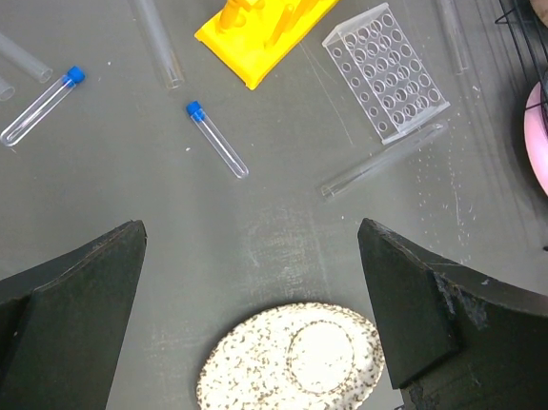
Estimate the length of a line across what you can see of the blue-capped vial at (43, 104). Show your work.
True size ≈ 8.8 cm
Edges: (3, 143), (81, 69)
Size in the image = √((81 − 3)² + (143 − 69)²) = 108 px
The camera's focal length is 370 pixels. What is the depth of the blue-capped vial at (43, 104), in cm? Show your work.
Depth = focal length × true size ÷ size in the image = 370 × 8.8 ÷ 108 = 30.1 cm
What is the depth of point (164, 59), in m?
0.356
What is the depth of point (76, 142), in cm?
32.0
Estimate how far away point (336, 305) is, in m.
0.361
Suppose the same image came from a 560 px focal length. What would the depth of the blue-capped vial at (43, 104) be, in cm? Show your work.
Depth = focal length × true size ÷ size in the image = 560 × 8.8 ÷ 108 = 45.6 cm
